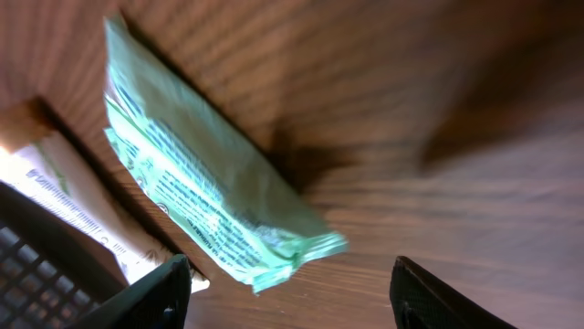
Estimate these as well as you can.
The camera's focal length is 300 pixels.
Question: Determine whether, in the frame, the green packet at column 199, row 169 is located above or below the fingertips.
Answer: above

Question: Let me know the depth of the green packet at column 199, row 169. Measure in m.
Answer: roughly 0.114 metres

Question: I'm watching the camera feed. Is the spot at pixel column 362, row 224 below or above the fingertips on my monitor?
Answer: above

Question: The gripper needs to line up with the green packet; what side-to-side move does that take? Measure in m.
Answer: 0.035 metres to the left

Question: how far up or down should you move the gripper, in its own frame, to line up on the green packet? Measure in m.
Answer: 0.022 metres up

